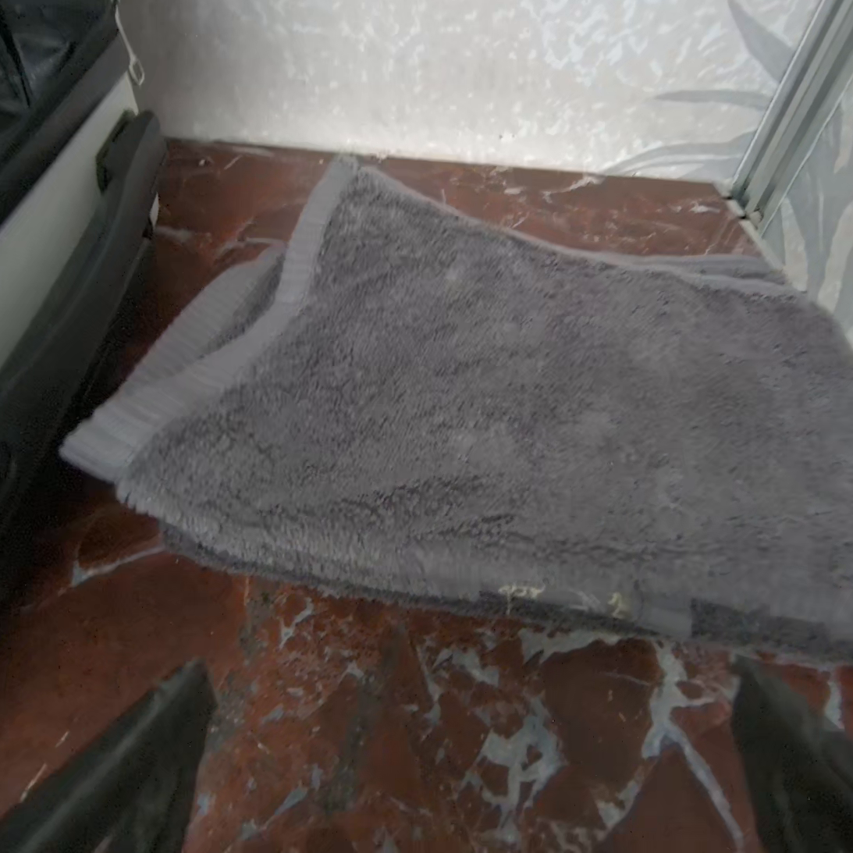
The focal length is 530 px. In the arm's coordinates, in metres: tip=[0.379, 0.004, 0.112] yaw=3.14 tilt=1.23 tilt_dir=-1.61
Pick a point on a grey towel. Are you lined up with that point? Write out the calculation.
Grey towel: pixel (459, 415)
Where the gripper would land, going straight down: (431, 789)
Error right in the image ~ 0.007 m
Error up in the image ~ 0.112 m
Image right, in the arm's axes = (cos(yaw), sin(yaw)) = (cos(3.14), sin(3.14)) = (-1.000, 0.002)
Image up, in the arm's axes = (-sin(yaw), cos(yaw)) = (-0.002, -1.000)
Move = error right * image right + error up * image up = 0.007 * (-1.000, 0.002) + 0.112 * (-0.002, -1.000) = (-0.007, -0.112) m
Goal = tip + move = (0.379, 0.004) + (-0.007, -0.112) = (0.372, -0.108) m
Distance to move = sqrt((-0.007)**2 + (-0.112)**2) = 0.112 m
Lined up (within 0.02 m)? 0.112 >= 0.02, so no
